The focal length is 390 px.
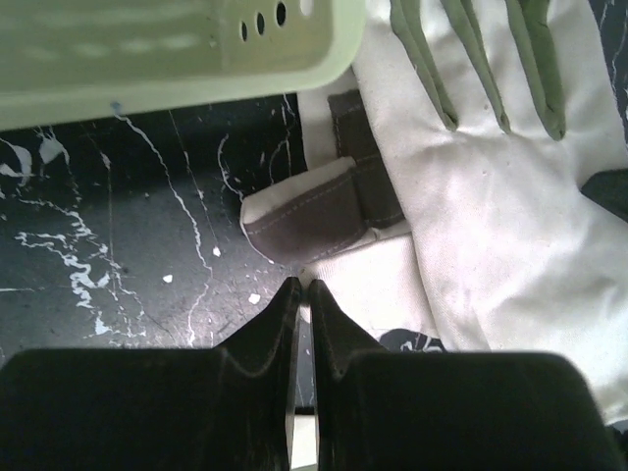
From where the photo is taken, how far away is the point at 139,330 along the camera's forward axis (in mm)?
187

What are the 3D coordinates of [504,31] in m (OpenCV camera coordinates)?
(0.099, -0.104, 0.191)

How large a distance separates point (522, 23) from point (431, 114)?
84mm

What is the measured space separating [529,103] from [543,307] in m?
0.10

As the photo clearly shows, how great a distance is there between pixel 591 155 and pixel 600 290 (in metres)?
0.07

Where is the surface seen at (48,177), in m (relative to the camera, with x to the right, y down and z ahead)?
(-0.103, -0.025, 0.152)

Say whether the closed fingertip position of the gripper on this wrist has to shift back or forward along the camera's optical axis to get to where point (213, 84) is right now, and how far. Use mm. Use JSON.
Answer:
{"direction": "back", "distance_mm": 57}

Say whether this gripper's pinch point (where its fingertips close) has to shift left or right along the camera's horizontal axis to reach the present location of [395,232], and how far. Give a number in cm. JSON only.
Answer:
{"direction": "right", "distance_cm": 4.3}

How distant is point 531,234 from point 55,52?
0.22 meters

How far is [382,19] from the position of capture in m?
0.16

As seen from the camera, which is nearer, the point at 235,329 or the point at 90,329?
the point at 90,329

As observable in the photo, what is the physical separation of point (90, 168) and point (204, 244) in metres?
0.06

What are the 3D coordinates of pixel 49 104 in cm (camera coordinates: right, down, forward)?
(-5.3, -2.8, 7.8)

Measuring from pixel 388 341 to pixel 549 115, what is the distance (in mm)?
174

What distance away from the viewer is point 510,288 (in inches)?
7.70

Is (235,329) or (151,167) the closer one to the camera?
(151,167)

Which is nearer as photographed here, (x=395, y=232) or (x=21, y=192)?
(x=21, y=192)

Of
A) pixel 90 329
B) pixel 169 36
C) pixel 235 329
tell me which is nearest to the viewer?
pixel 169 36

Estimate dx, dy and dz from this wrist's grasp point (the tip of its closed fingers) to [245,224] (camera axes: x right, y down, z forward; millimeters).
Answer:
(-27, -25, 27)

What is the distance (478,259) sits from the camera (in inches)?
7.21

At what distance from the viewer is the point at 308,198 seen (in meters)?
0.19

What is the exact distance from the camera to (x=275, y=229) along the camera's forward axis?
0.594 ft

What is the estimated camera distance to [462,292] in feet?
0.60

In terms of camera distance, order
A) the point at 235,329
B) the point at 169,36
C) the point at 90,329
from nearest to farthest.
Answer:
the point at 169,36 → the point at 90,329 → the point at 235,329

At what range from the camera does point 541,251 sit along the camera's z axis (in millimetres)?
194

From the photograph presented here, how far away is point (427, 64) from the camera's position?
0.559 ft

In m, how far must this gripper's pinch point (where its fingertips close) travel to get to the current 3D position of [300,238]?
0.04
